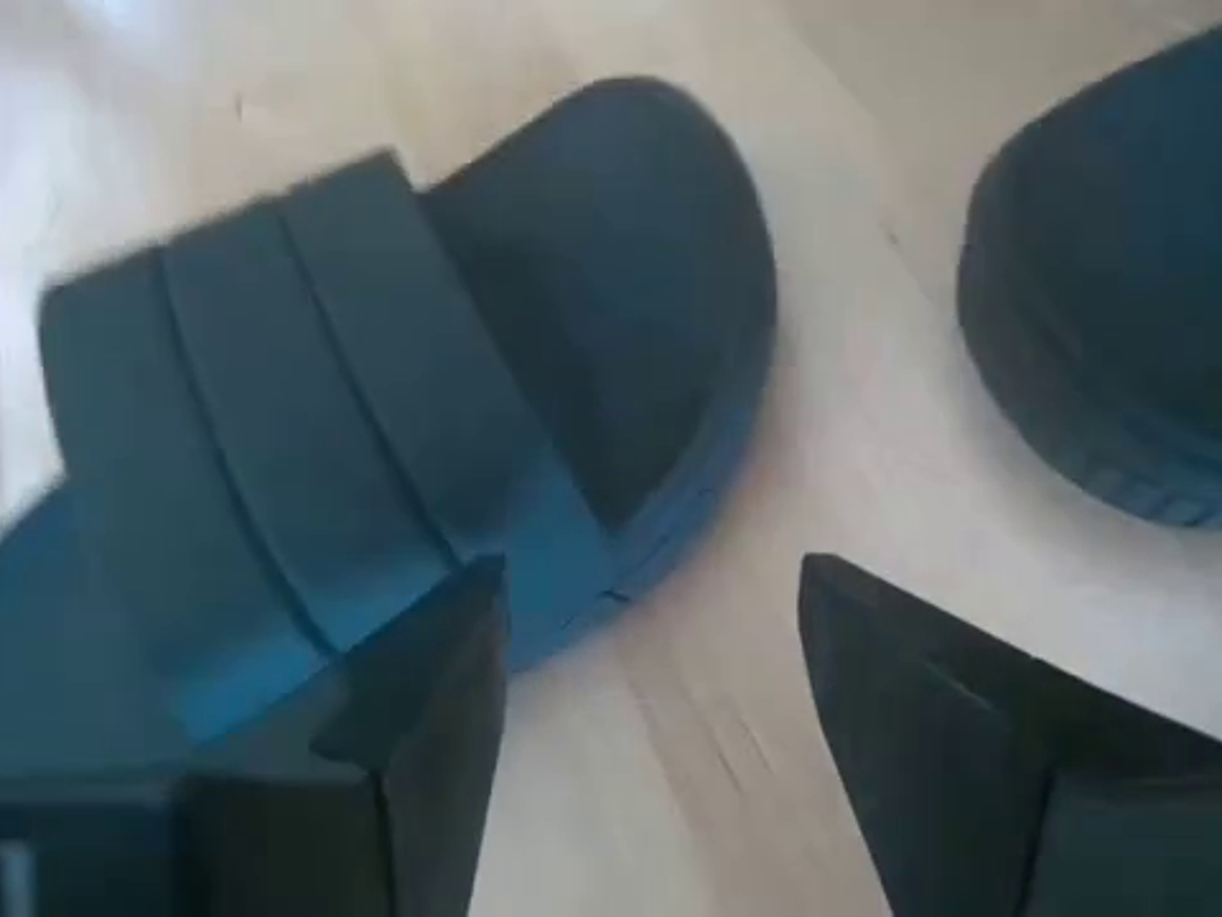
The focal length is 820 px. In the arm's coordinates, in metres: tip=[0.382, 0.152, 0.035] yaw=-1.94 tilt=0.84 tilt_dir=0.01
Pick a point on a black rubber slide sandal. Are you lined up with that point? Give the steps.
Black rubber slide sandal: at (1185, 317)
Spot straight below the gripper: (742, 649)
Gap right in the image ≈ 0.072 m
Gap up in the image ≈ 0.036 m
Image right, in the arm's axes = (cos(yaw), sin(yaw)) = (cos(-1.94), sin(-1.94)) = (-0.361, -0.933)
Image up, in the arm's axes = (-sin(yaw), cos(yaw)) = (0.933, -0.361)
Move = gap right × image right + gap up × image up = 0.072 × (-0.361, -0.933) + 0.036 × (0.933, -0.361) = (0.008, -0.080) m
Target = tip + move = (0.382, 0.152) + (0.008, -0.080) = (0.390, 0.072) m
Length of the move = √(0.008² + (-0.080)²) = 0.080 m
Lined up (within 0.02 m)? 0.080 ≥ 0.02, so no
